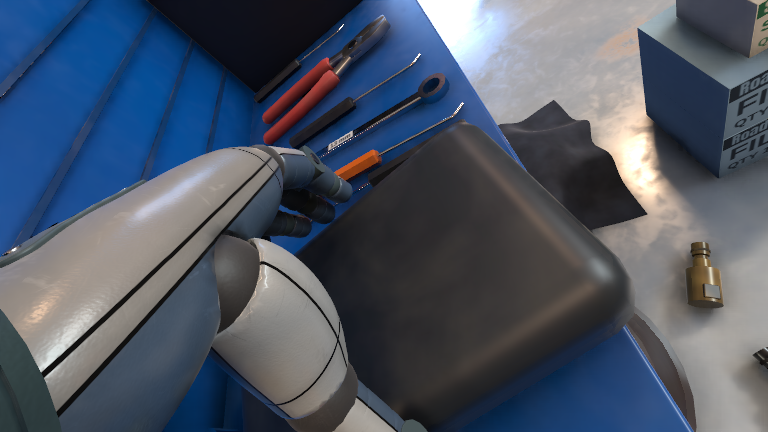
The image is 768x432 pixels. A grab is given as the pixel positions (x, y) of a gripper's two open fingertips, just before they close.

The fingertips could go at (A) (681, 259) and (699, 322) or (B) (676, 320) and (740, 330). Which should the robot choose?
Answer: A

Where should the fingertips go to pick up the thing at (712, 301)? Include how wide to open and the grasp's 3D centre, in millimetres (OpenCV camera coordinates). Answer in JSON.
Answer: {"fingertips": [[673, 288], [734, 291]], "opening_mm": 51, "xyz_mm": [354, 82, 405]}

